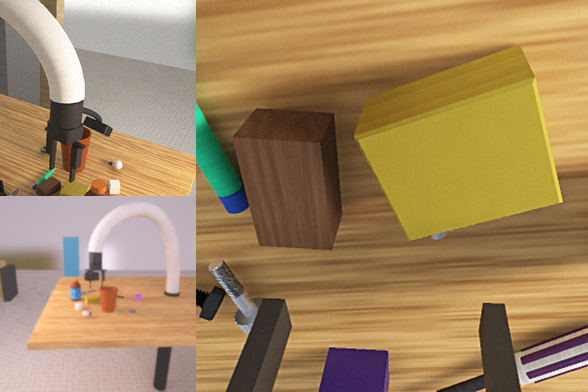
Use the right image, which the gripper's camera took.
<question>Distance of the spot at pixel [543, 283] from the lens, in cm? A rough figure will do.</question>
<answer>around 22 cm</answer>
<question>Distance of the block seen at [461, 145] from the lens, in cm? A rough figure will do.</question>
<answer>around 14 cm</answer>
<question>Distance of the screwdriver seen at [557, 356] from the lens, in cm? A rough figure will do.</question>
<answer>around 23 cm</answer>
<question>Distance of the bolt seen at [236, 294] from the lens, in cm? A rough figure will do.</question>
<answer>around 23 cm</answer>
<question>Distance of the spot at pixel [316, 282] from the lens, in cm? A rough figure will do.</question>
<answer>around 23 cm</answer>
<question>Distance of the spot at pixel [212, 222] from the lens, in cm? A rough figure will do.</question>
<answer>around 21 cm</answer>
